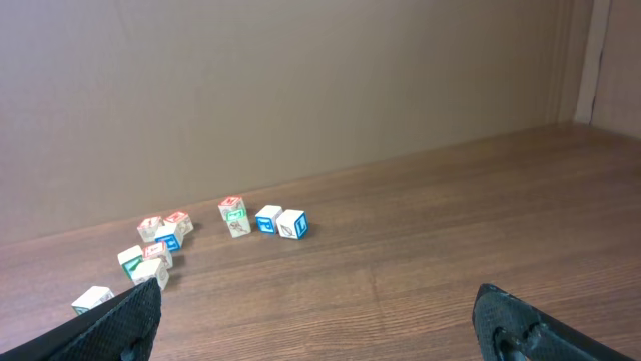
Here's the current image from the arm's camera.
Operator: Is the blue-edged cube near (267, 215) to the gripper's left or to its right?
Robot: Left.
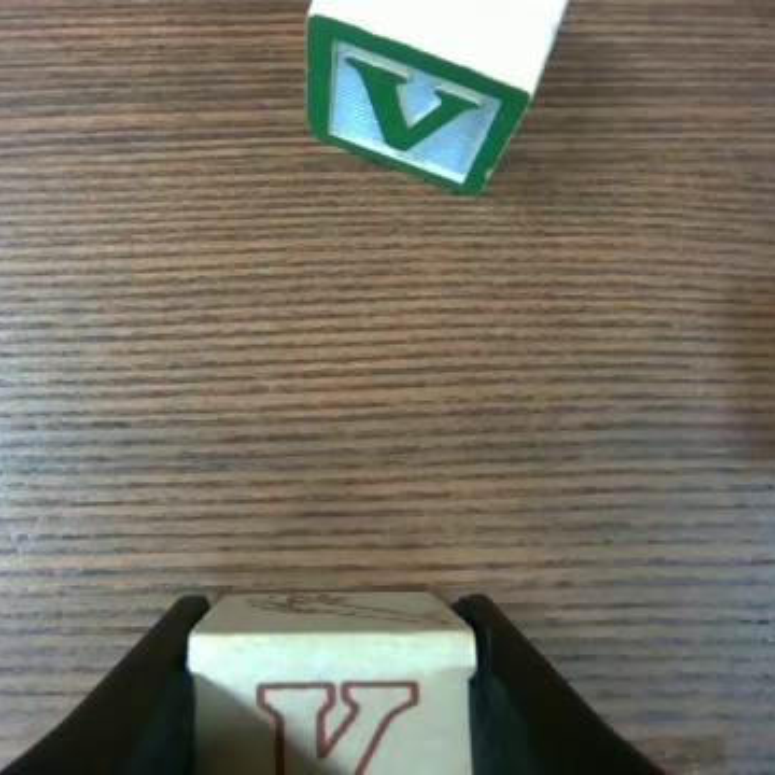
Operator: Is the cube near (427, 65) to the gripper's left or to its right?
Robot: Right.
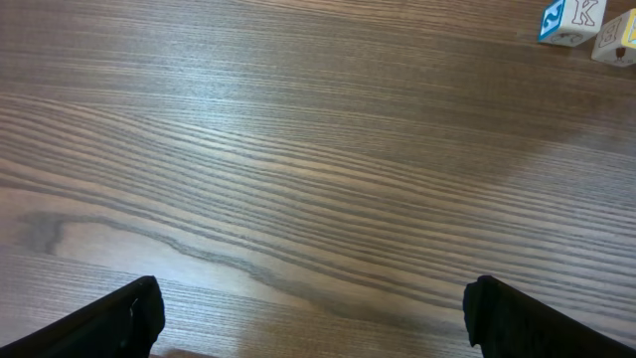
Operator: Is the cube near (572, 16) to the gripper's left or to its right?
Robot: Right.
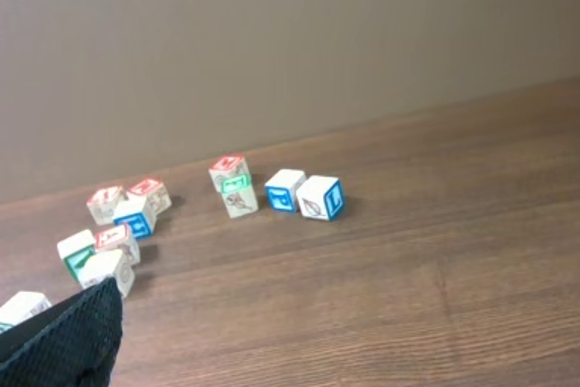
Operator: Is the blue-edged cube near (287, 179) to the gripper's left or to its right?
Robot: Left.
